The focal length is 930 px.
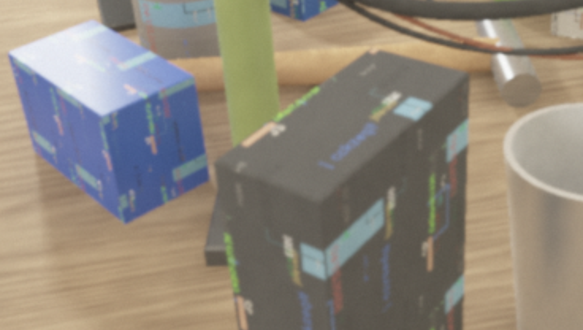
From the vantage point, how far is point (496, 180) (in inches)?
22.09

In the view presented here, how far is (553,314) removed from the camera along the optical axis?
408 millimetres

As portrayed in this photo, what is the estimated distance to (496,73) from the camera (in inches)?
25.05

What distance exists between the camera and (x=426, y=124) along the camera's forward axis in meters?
0.30

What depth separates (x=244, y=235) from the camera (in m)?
0.29

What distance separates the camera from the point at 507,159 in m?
0.39

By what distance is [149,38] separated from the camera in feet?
2.31

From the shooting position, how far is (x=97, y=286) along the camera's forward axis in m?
0.51
